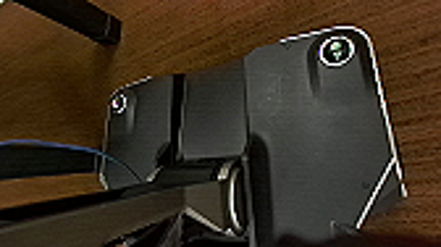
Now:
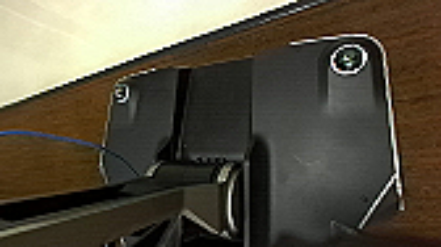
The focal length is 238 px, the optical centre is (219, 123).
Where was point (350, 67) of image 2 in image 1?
[338, 59]
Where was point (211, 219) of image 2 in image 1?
[213, 216]
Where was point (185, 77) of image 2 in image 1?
[179, 83]
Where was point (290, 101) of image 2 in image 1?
[283, 96]
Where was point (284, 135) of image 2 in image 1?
[281, 130]
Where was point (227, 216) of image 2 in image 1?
[229, 214]
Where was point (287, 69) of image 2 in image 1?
[278, 66]
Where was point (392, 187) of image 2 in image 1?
[392, 171]
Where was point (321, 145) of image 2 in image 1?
[318, 137]
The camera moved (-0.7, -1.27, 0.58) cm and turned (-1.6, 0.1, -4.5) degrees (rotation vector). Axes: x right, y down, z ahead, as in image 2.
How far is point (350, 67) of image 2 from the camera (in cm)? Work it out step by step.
Same point in image 1: (338, 59)
Lens distortion: small
Corrected for the turn = (338, 59) rotated by (1.6, -0.1, 4.5) degrees = (343, 62)
Shift in x = 343 - 350 = -7 px, too small to triangulate
Depth ≈ 41.9 cm
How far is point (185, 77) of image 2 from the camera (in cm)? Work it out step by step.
Same point in image 1: (179, 83)
Lens distortion: small
Corrected for the turn = (179, 83) rotated by (1.6, -0.1, 4.5) degrees = (182, 73)
Shift in y = 73 - 77 = -4 px, too small to triangulate
Depth ≈ 60.9 cm
